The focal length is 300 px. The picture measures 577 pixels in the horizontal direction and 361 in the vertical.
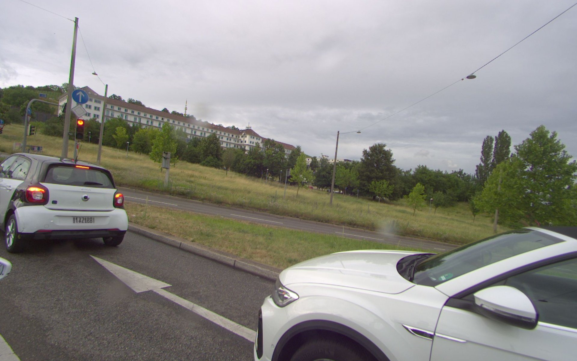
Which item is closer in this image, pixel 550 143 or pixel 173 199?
pixel 173 199

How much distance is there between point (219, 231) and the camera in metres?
8.74

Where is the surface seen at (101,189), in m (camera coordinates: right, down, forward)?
(-3.32, 0.01, 5.24)

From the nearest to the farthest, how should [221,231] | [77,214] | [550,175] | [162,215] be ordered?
[77,214], [221,231], [162,215], [550,175]

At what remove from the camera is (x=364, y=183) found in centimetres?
7499

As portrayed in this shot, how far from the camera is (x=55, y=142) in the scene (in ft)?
212

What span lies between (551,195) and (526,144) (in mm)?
5054

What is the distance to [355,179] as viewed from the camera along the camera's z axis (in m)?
67.1

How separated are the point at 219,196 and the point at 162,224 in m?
13.1

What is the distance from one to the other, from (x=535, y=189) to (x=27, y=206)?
3194 cm

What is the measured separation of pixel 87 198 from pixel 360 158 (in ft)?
250

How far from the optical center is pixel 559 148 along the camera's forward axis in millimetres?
25091

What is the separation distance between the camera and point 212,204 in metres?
20.2

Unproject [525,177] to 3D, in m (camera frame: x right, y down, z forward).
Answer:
(22.09, -0.99, 27.85)

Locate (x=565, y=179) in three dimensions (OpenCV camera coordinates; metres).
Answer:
(21.92, -0.67, 23.57)

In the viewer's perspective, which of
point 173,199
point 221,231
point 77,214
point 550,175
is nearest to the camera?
point 77,214

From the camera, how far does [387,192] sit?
69.7 metres

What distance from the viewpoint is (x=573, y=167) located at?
23.7 metres

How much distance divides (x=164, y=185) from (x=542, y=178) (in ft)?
101

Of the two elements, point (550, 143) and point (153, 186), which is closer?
point (153, 186)

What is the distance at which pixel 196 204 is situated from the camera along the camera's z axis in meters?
19.6

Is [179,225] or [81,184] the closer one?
[81,184]

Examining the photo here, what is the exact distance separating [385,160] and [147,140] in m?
60.5
